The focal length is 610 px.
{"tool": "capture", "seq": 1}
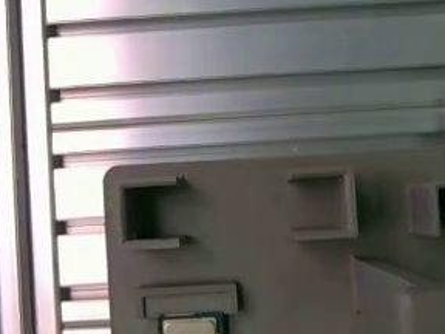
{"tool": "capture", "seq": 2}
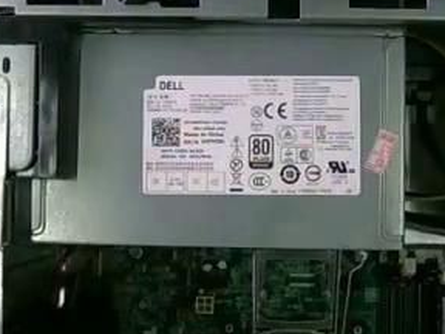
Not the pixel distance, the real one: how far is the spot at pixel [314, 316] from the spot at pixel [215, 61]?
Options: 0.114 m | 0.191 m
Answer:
0.191 m
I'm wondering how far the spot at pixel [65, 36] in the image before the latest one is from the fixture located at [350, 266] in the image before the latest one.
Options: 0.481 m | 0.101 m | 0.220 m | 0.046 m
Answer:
0.220 m
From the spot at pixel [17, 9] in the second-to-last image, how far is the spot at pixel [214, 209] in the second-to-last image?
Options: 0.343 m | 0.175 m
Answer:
0.175 m
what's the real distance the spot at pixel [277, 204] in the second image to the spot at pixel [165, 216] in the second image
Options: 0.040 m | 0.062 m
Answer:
0.040 m
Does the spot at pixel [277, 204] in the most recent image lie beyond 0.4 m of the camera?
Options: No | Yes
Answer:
No
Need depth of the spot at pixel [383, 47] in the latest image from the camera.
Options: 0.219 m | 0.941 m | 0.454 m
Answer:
0.219 m
